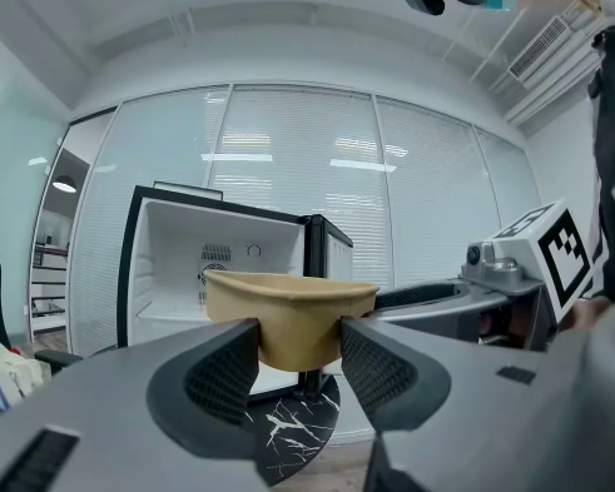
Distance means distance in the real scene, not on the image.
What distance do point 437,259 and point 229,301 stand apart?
1290 millimetres

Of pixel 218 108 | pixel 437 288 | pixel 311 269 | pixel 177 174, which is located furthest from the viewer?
pixel 218 108

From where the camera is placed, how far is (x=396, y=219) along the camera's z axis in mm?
1074

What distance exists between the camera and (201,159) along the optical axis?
991 mm

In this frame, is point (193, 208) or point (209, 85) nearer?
point (193, 208)

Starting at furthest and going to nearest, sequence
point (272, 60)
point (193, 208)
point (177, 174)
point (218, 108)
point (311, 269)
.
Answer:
point (272, 60) → point (218, 108) → point (177, 174) → point (311, 269) → point (193, 208)

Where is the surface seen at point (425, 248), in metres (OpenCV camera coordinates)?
(0.723, 0.025, 1.073)

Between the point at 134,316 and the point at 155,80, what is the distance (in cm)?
202.6

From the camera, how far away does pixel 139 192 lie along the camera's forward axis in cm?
28.6

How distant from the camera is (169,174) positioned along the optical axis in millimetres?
962

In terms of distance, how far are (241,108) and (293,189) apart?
0.749 m

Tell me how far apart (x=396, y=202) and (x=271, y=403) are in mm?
1146

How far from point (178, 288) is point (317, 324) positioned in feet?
1.756

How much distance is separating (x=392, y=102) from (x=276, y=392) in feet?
6.163

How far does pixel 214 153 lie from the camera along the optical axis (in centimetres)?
101.0

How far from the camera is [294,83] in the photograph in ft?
3.664

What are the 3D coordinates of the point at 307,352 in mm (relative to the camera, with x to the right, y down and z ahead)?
(1, 70, 116)

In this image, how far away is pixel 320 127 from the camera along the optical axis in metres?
1.111

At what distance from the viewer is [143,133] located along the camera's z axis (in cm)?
97.0

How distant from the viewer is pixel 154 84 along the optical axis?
1.009 metres

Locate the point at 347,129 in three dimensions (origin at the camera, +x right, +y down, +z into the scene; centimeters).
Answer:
(28.0, -78.2, 113.1)

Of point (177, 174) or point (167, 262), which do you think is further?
point (177, 174)

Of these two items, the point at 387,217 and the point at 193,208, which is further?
the point at 387,217
